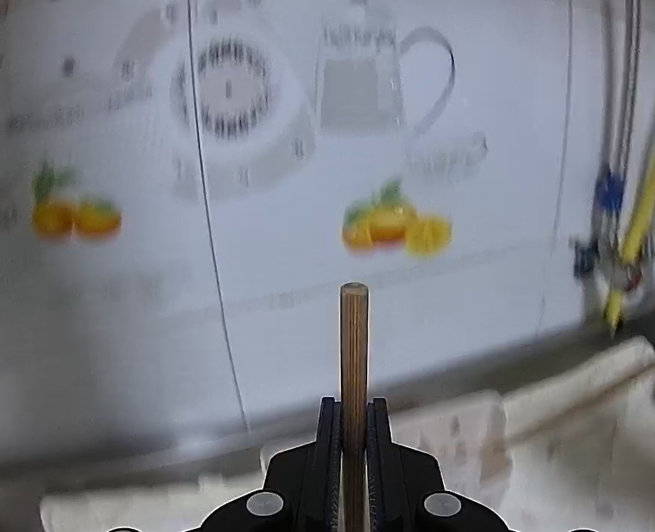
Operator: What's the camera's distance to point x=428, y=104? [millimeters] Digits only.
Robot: 339
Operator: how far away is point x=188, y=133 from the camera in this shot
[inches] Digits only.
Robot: 11.5
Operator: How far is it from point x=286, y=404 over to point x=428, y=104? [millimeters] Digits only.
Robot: 280
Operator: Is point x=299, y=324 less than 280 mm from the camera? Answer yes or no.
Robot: no
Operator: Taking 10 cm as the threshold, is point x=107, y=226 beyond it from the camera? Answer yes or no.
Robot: yes
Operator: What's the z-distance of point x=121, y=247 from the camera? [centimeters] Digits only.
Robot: 30.4
